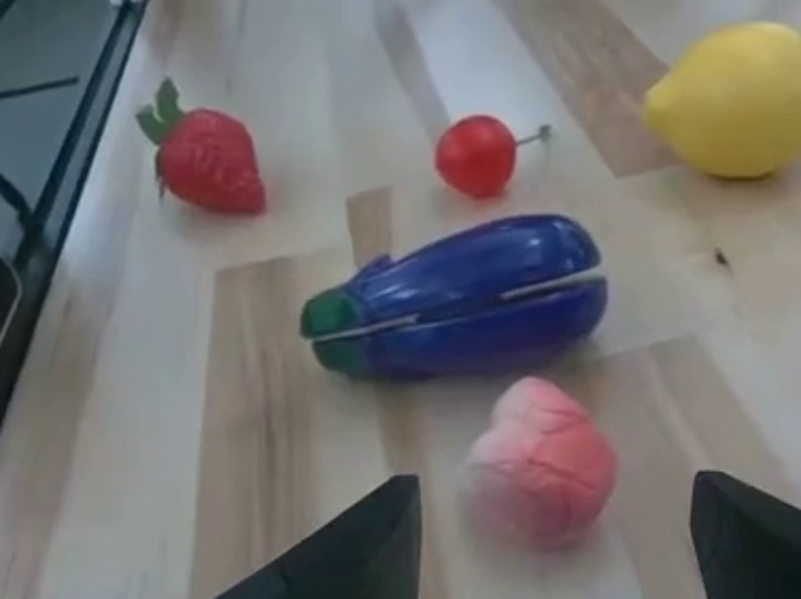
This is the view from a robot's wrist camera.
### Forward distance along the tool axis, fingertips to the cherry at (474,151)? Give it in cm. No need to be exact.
Along the gripper's pointing direction, the cherry at (474,151) lies ahead of the fingertips by 13 cm.

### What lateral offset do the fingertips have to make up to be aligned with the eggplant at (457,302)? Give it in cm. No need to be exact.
The lateral offset of the eggplant at (457,302) from the gripper fingertips is 2 cm left.

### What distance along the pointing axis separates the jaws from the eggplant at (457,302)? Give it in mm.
Moving straight along its axis, the tool tip reaches the level of the eggplant at (457,302) after 55 mm.

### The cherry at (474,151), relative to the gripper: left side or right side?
For alignment with the cherry at (474,151), the direction of travel is left.

